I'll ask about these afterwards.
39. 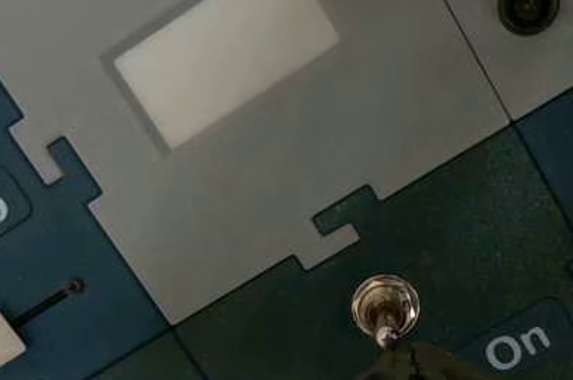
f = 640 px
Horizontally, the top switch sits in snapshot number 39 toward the right.
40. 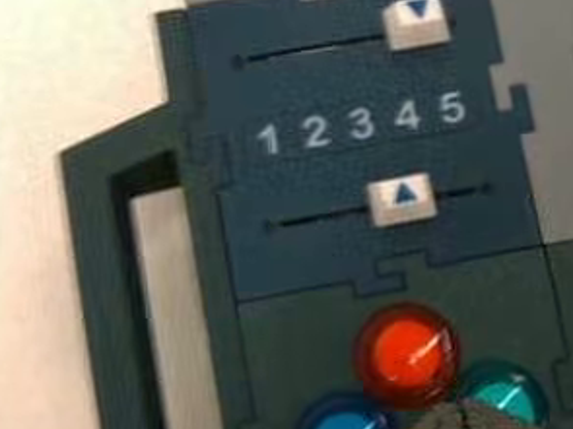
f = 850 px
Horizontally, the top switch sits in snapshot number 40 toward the right.
